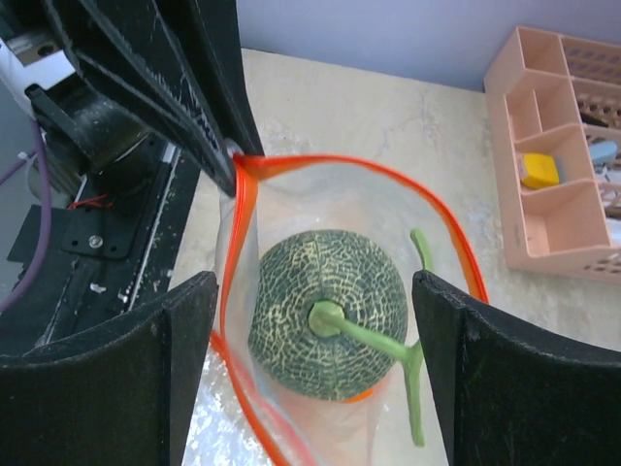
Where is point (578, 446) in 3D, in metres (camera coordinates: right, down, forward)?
(0.042, 0.033, 0.060)

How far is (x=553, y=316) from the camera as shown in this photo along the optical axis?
1.465ft

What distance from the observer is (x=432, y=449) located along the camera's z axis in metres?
0.37

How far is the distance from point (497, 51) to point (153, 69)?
59.4 cm

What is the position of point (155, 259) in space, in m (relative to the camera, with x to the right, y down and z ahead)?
(-0.178, 0.024, 0.419)

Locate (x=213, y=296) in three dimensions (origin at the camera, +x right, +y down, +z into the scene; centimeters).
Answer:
(-3.9, 2.2, 14.4)

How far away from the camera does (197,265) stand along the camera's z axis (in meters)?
0.42

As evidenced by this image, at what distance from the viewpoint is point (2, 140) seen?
1.445 feet

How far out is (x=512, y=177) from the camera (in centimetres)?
47.8

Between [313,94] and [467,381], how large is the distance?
19.92 inches

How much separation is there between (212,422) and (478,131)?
0.51 metres

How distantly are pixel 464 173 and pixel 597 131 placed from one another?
0.16 m

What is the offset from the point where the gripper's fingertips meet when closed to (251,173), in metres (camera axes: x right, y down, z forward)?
(-0.027, -0.044, 0.018)

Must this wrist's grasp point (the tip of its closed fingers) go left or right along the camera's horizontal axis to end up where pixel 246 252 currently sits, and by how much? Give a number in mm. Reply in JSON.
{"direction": "left", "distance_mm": 29}

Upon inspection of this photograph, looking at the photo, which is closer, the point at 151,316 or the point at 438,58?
the point at 151,316

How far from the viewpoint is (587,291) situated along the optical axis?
46.6 cm

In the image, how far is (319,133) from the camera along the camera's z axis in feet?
1.68

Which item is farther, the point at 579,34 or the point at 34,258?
the point at 579,34

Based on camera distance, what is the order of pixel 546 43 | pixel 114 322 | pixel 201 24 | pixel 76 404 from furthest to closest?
pixel 546 43
pixel 201 24
pixel 114 322
pixel 76 404

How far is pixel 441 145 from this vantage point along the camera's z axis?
0.53 meters

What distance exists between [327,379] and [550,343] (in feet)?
0.57

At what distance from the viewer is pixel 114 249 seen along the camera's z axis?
0.41 m

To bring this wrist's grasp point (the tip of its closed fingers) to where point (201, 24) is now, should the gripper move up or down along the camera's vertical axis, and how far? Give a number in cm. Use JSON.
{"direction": "up", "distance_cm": 8.6}

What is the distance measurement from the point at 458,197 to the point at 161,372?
469 mm

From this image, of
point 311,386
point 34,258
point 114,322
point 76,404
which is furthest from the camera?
point 34,258

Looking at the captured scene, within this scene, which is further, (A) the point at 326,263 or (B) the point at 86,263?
(B) the point at 86,263

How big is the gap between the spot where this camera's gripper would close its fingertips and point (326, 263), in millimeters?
89
